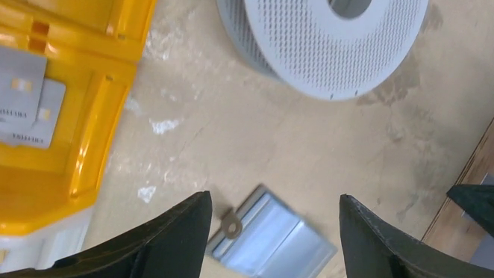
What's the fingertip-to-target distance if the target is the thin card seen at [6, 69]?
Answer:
21.4 cm
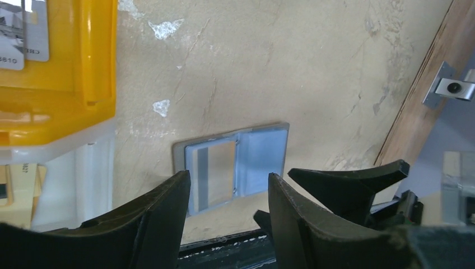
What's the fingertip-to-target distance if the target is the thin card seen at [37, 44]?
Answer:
15.4 cm
